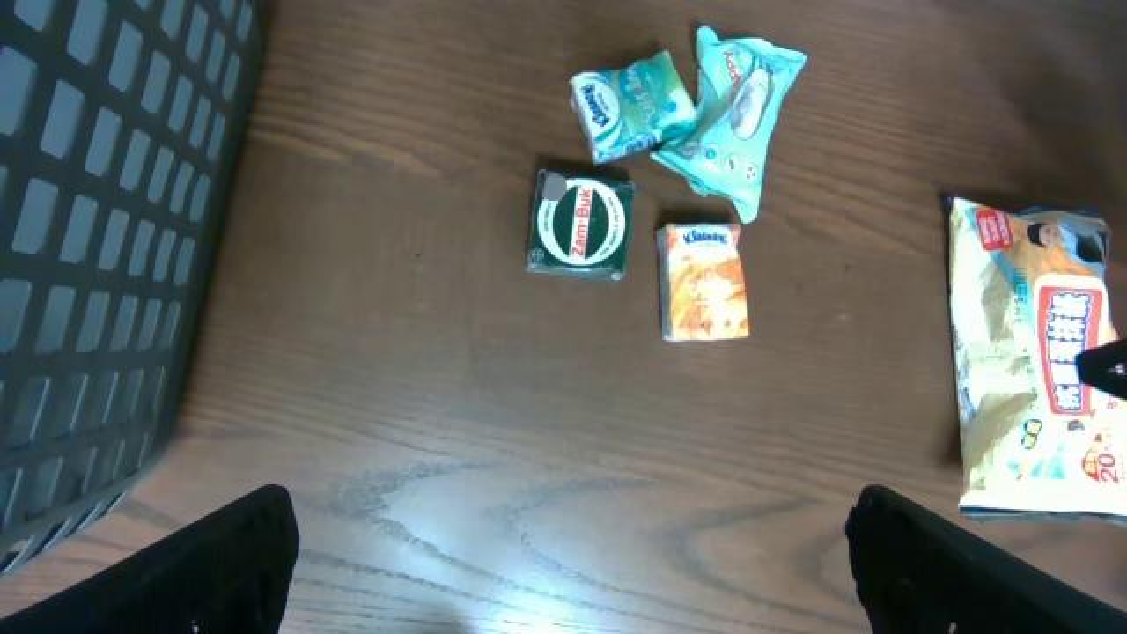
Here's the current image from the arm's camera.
**If the robot turned its wrist camera as little as possible so that the large snack bag at (1043,423) just slipped out of view, would it turn right or left?**
left

**Hit the large snack bag at (1043,423) from its right side, as seen in the image: would it move toward the picture's middle?**
yes

